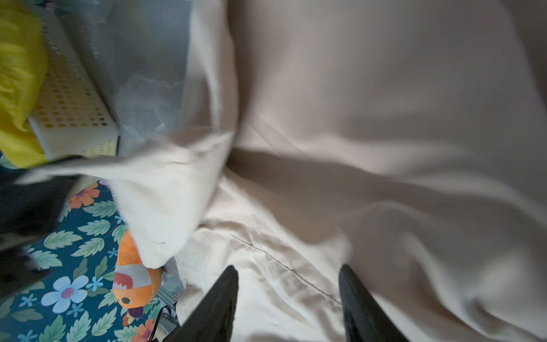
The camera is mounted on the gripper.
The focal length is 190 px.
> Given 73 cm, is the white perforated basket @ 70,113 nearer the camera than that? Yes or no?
yes
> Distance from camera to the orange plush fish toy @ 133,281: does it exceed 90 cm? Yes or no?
no
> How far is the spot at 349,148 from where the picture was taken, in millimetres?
125
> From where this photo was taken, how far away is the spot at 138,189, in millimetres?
152
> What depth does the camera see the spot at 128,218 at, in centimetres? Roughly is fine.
20
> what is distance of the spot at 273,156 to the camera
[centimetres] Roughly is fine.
16
